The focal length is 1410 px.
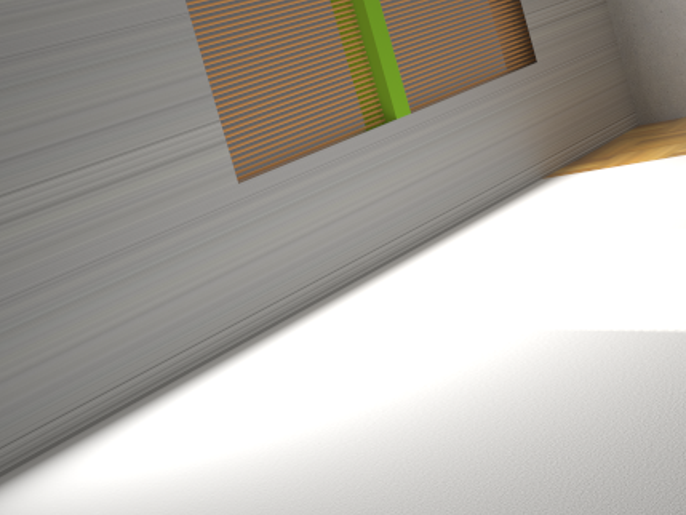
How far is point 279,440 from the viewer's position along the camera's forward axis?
15.6 ft

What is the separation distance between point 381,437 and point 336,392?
2.22 feet

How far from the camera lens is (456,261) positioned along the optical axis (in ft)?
22.1

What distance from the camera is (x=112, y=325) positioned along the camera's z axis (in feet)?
19.0

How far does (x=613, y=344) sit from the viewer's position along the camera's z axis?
4.67 m

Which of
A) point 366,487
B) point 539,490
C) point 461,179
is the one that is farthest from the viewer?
point 461,179

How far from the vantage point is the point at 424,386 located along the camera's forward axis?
15.9 feet

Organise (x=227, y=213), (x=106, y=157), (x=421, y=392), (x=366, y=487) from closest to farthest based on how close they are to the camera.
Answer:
(x=366, y=487) → (x=421, y=392) → (x=106, y=157) → (x=227, y=213)

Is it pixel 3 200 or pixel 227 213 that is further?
pixel 227 213

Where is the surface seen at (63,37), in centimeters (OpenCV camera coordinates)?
(-113, -89, 574)

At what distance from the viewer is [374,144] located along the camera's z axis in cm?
721

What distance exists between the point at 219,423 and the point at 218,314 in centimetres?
114

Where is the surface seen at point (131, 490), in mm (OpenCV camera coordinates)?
(-667, 732, 4694)

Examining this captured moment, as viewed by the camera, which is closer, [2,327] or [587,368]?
[587,368]

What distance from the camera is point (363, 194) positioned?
23.3ft

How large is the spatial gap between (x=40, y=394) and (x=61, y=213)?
70 centimetres

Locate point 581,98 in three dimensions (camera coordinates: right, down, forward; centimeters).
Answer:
(152, -101, 888)

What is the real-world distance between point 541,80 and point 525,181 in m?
0.70

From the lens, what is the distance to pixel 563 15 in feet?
29.0

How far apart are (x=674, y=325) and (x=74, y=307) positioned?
236cm

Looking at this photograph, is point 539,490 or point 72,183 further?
point 72,183

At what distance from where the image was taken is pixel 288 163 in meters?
6.70

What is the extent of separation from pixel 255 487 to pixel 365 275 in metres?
2.78
